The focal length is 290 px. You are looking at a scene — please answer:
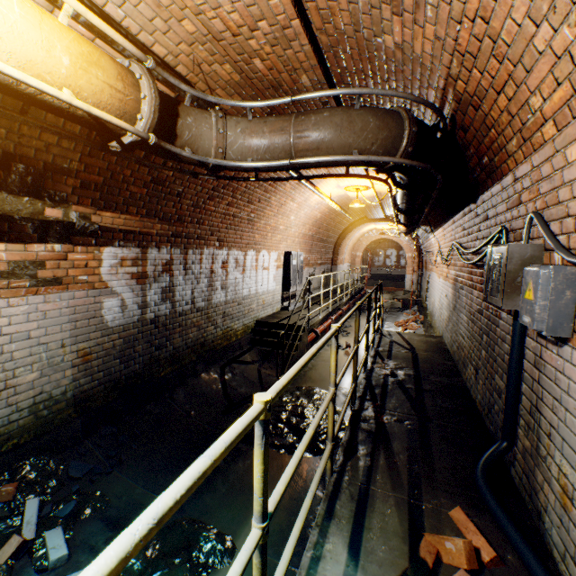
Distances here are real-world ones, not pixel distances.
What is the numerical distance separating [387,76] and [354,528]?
395cm

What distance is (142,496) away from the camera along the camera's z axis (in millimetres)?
3117

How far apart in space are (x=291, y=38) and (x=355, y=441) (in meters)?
3.83

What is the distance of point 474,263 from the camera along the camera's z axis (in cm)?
353

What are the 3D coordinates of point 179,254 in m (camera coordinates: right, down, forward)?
(-1.87, -0.58, 4.96)

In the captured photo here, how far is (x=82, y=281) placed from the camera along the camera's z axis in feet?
11.5

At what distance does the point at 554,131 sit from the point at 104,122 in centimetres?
268

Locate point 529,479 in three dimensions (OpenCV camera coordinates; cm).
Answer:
(174, 138, 208)

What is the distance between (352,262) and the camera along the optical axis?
21344 mm

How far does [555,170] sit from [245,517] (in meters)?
3.96

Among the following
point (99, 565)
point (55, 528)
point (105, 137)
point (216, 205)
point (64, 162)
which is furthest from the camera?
point (216, 205)

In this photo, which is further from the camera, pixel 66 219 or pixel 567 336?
pixel 66 219

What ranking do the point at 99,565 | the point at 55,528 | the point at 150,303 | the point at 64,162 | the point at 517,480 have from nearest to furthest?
1. the point at 99,565
2. the point at 517,480
3. the point at 55,528
4. the point at 64,162
5. the point at 150,303

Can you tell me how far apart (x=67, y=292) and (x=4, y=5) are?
2786mm

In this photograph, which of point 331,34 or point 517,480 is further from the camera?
point 331,34

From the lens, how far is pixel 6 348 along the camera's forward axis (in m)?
2.88

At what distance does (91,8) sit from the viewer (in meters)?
1.91

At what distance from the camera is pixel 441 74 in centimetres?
237

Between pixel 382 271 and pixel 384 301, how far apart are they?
17669mm

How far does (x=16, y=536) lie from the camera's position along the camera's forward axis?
237cm

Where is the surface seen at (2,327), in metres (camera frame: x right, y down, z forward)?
(-2.81, 0.39, 2.83)

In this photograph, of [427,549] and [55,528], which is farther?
[55,528]

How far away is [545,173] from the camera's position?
71.1 inches
